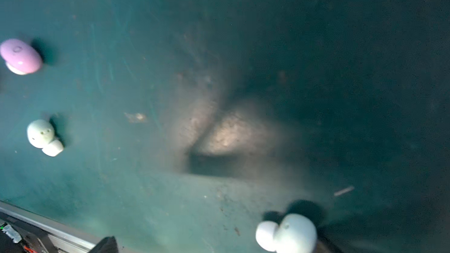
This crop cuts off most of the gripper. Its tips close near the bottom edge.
The TCP must translate sideways to align with the whitish earbud at <289, 238>, by 0.035 meters right.
In the end effector frame, the vertical misalignment between the approach axis and the whitish earbud at <289, 238> is 0.009 meters up.
